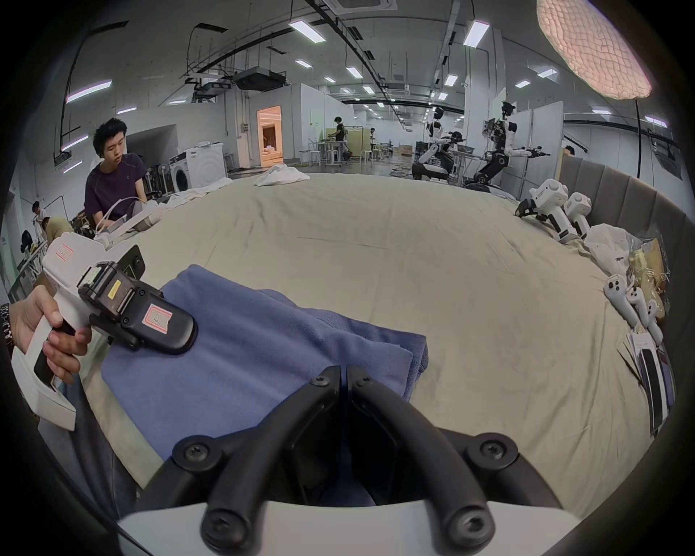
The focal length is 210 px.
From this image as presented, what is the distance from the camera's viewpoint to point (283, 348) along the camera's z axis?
0.137m

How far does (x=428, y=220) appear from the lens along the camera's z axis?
40.5cm

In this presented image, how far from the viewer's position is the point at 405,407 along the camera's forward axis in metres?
0.063

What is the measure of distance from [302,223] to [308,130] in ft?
23.410

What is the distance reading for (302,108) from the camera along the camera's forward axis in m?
4.970

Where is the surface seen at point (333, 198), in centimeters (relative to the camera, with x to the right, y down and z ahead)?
(-4.0, -21.8, 53.3)

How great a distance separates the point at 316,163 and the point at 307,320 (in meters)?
6.460

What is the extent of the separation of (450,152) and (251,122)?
6.672 meters

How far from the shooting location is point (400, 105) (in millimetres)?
4998

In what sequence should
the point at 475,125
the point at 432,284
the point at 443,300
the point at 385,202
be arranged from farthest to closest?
the point at 475,125 > the point at 385,202 > the point at 432,284 > the point at 443,300

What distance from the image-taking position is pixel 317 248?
0.972 feet

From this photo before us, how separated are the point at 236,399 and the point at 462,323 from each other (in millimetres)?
205

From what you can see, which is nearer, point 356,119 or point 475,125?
point 475,125

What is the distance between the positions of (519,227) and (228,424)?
28.03 inches

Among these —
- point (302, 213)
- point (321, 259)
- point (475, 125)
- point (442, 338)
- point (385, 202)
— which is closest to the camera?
point (442, 338)

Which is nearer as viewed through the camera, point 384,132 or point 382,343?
point 382,343

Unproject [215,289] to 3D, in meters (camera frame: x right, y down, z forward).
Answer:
(-0.122, 0.010, 0.165)

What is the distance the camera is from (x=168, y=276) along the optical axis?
239mm

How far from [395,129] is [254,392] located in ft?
24.406

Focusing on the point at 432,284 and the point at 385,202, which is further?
the point at 385,202

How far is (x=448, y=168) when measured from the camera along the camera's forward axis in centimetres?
334.9

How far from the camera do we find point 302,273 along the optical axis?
0.805ft

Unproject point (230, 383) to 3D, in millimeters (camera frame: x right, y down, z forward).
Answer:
(-84, 75, 119)
